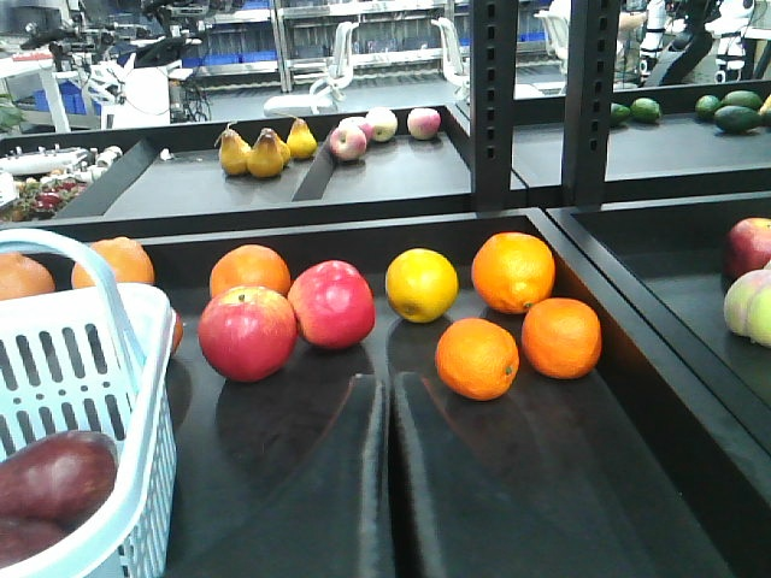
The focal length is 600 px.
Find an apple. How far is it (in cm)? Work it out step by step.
Position in the image: (247, 325)
Opposite edges: (203, 354), (292, 310)
Apparent size = sqrt((292 - 203)**2 + (354 - 310)**2) = 99 px
Actual size ~ 9.4 cm
Distance from the camera = focal length * actual size / apparent size = 600 * 9.4 / 99 = 57.0 cm
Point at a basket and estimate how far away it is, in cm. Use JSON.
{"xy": [81, 367], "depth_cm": 49.6}
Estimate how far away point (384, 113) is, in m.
1.468
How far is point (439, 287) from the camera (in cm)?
65.9
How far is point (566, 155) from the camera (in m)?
0.843
